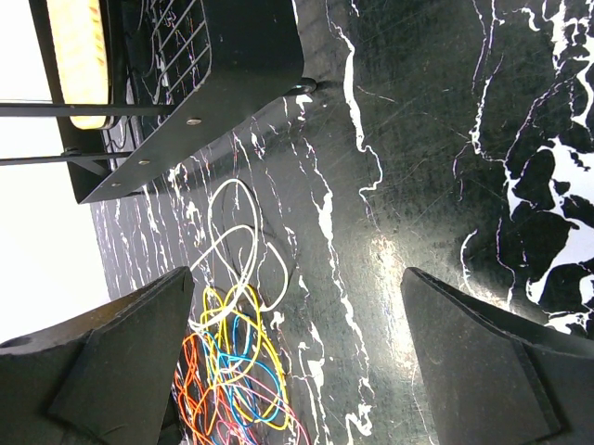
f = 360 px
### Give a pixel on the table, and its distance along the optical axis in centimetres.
(445,139), 14.9 cm

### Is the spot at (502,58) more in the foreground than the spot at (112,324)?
no

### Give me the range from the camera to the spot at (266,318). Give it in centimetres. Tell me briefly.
The spot at (266,318) sits about 28.3 cm away.

